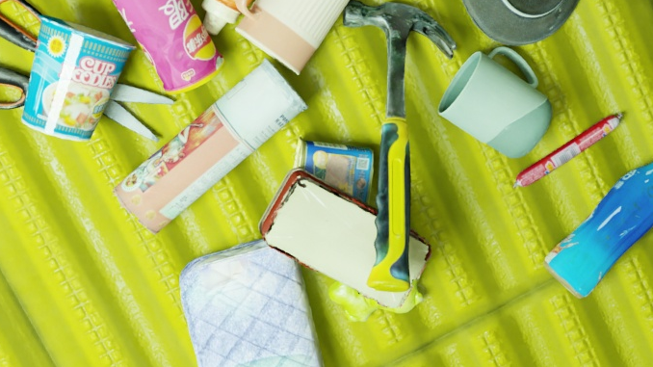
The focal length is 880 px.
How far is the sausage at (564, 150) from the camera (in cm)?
103.7
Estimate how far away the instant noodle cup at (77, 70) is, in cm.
90.1
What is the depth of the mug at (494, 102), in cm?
99.2
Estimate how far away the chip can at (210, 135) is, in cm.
95.1
